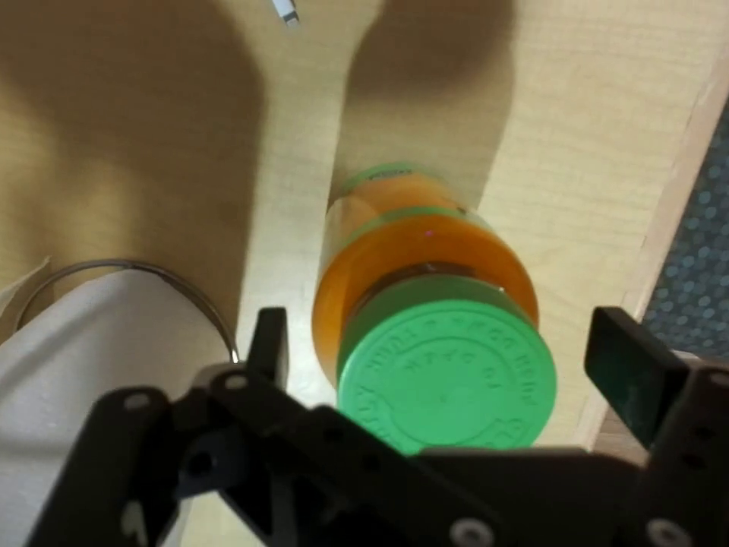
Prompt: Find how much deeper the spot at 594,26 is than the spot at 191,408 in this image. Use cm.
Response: 20.7

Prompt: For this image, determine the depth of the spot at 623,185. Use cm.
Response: 35.1

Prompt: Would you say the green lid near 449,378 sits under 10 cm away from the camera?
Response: No

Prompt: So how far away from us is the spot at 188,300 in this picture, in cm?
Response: 35.6

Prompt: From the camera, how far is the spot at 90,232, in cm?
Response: 34.6

